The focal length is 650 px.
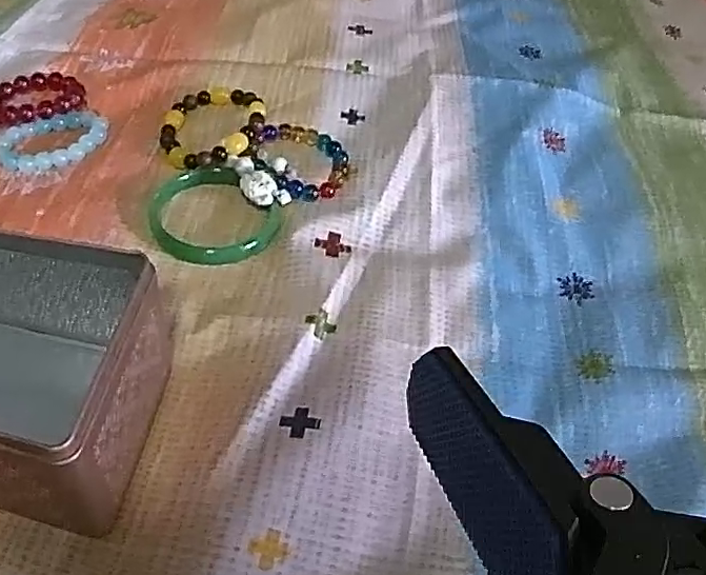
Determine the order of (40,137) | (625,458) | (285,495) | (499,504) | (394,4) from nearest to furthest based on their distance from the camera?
(499,504) < (285,495) < (625,458) < (40,137) < (394,4)

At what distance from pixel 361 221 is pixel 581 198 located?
14.8cm

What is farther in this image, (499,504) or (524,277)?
(524,277)

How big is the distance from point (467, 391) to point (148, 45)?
0.45 m

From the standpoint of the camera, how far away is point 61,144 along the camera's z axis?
37.8 cm

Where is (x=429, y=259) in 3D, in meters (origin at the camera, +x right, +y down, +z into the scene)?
(0.042, -0.014, 0.348)

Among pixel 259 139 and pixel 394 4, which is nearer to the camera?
pixel 259 139

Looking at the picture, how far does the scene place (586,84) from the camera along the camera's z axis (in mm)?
472

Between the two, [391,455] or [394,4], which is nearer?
[391,455]

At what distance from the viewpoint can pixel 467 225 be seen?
36.8cm

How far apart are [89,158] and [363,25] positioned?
10.02 inches

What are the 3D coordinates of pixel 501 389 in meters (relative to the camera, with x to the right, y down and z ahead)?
(0.072, 0.048, 0.299)

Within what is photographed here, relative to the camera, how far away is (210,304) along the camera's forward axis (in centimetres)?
31.3

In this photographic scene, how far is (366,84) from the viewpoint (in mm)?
445

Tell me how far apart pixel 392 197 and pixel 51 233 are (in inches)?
7.72

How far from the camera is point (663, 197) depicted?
1.320 ft

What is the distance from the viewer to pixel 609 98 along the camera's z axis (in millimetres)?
466

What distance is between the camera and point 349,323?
0.31 metres

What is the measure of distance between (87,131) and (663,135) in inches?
16.55

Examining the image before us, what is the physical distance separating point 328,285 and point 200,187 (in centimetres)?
10.3

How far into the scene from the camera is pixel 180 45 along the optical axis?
1.517 feet

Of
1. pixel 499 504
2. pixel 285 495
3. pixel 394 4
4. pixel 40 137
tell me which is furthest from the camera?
pixel 394 4

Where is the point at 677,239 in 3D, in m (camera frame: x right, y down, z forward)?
(0.211, -0.021, 0.379)
